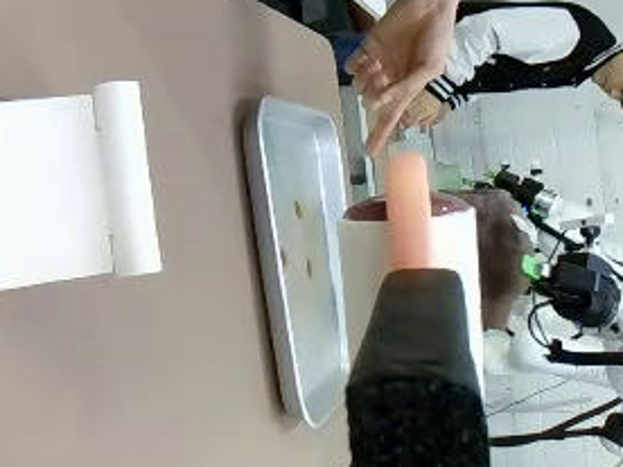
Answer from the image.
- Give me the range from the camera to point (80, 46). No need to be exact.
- about 56 centimeters
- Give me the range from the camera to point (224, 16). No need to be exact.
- about 82 centimeters
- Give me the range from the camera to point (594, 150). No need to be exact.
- about 346 centimeters
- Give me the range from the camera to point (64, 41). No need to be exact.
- about 54 centimeters
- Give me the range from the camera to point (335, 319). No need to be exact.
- about 107 centimeters
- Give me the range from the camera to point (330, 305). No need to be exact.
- about 106 centimeters
